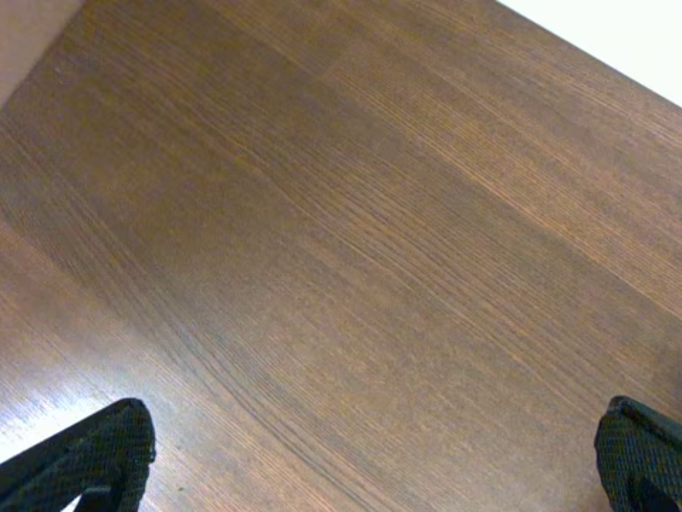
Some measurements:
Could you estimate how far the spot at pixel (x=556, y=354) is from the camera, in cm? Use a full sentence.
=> The range from the camera to the spot at pixel (x=556, y=354) is 34.8 cm.
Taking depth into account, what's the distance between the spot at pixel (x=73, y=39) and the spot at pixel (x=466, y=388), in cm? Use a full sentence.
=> The vector from the spot at pixel (x=73, y=39) to the spot at pixel (x=466, y=388) has a length of 49.9 cm.
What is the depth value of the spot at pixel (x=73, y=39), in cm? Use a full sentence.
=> The camera sees the spot at pixel (x=73, y=39) at a depth of 47.9 cm.
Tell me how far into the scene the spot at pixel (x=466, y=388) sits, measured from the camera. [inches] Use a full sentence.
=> In this image, the depth of the spot at pixel (x=466, y=388) is roughly 14.1 in.
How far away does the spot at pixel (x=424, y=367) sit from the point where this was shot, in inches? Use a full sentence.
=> The spot at pixel (x=424, y=367) lies at roughly 14.5 in from the camera.
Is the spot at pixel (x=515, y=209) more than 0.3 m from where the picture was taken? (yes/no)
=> Yes
